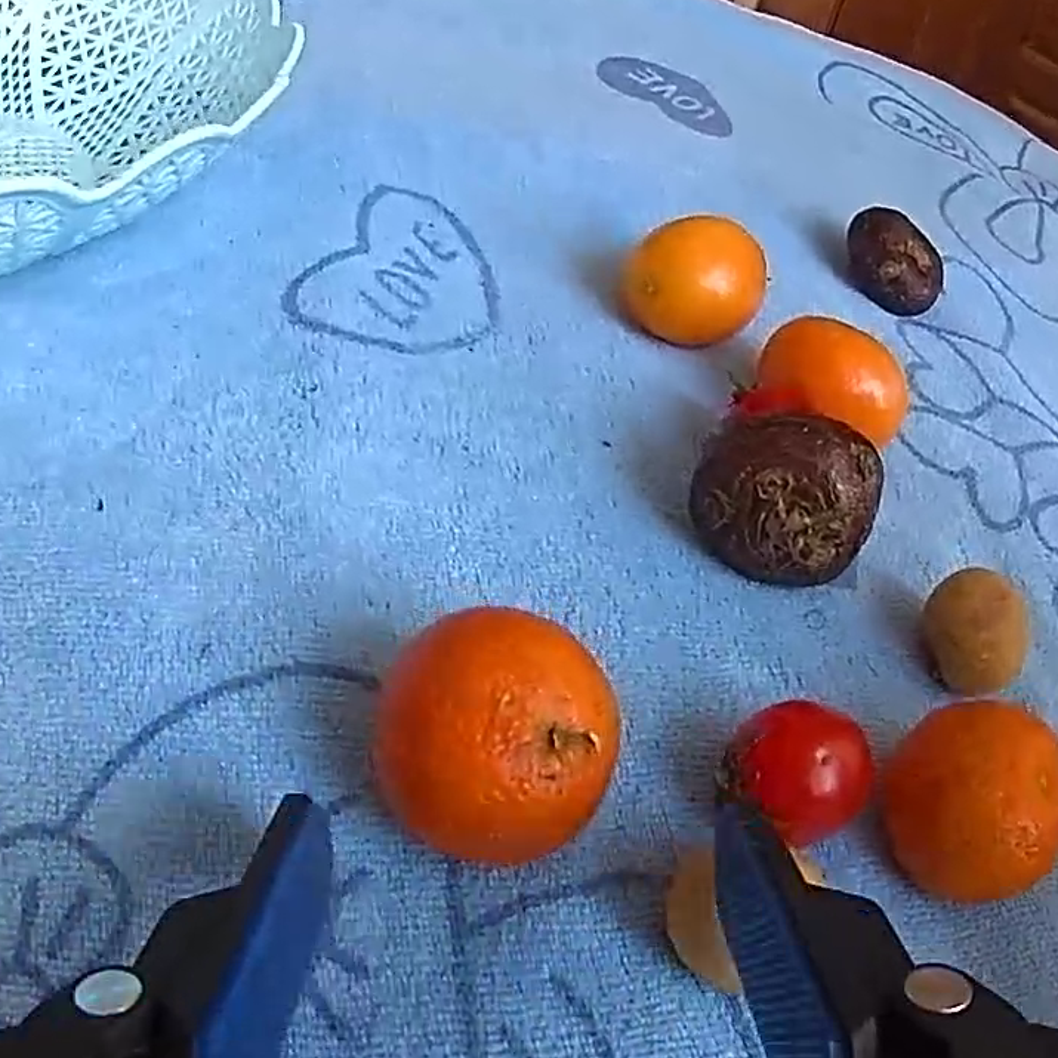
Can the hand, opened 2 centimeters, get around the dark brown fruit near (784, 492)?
no
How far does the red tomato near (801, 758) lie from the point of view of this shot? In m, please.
about 0.145 meters
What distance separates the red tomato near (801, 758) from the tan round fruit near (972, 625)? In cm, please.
about 6.7 centimeters
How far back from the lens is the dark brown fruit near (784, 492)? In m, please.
about 0.183 meters
